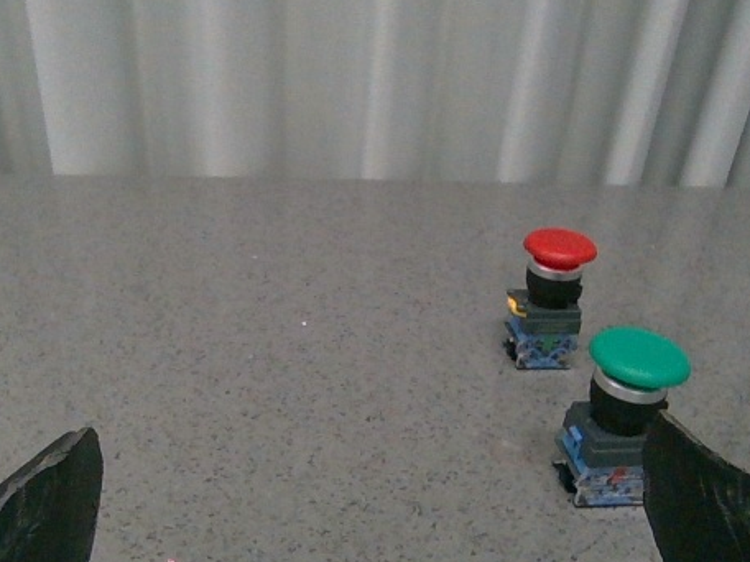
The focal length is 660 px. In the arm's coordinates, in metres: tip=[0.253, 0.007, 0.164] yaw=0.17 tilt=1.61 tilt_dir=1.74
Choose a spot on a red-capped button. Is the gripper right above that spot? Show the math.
Red-capped button: at (558, 247)
Where the gripper would land: below the picture
Error right in the picture ≈ 0.133 m
Error up in the picture ≈ 0.248 m
Picture right, in the arm's axes = (cos(yaw), sin(yaw)) = (cos(0.17), sin(0.17)) = (0.986, 0.169)
Picture up, in the arm's axes = (-sin(yaw), cos(yaw)) = (-0.169, 0.986)
Move = error right × picture right + error up × picture up = 0.133 × (0.986, 0.169) + 0.248 × (-0.169, 0.986) = (0.089, 0.267) m
New position = tip + move = (0.253, 0.007) + (0.089, 0.267) = (0.342, 0.274) m
Distance to move = √(0.089² + 0.267²) = 0.281 m
Lined up (within 0.02 m)? 0.281 ≥ 0.02, so no
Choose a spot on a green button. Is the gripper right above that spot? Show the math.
Green button: at (642, 360)
Where the gripper would land: below the picture
Error right in the picture ≈ 0.132 m
Error up in the picture ≈ 0.145 m
Picture right, in the arm's axes = (cos(yaw), sin(yaw)) = (cos(0.17), sin(0.17)) = (0.986, 0.169)
Picture up, in the arm's axes = (-sin(yaw), cos(yaw)) = (-0.169, 0.986)
Move = error right × picture right + error up × picture up = 0.132 × (0.986, 0.169) + 0.145 × (-0.169, 0.986) = (0.106, 0.165) m
New position = tip + move = (0.253, 0.007) + (0.106, 0.165) = (0.359, 0.172) m
Distance to move = √(0.106² + 0.165²) = 0.196 m
Lined up (within 0.02 m)? 0.196 ≥ 0.02, so no
